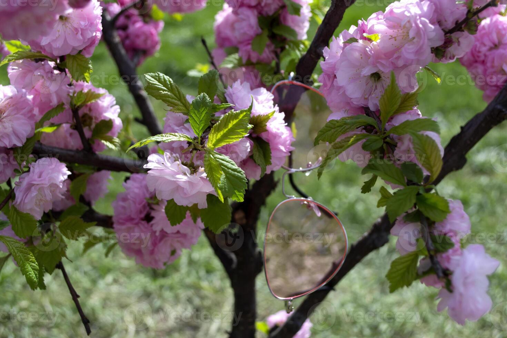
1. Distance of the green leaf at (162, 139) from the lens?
14.8 inches
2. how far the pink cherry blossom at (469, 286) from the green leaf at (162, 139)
6.9 inches
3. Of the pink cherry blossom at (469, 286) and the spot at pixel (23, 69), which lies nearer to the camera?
The pink cherry blossom at (469, 286)
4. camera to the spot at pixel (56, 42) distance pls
16.4 inches
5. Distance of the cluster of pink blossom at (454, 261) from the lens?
14.0 inches
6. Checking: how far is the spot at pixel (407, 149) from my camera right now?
14.8 inches
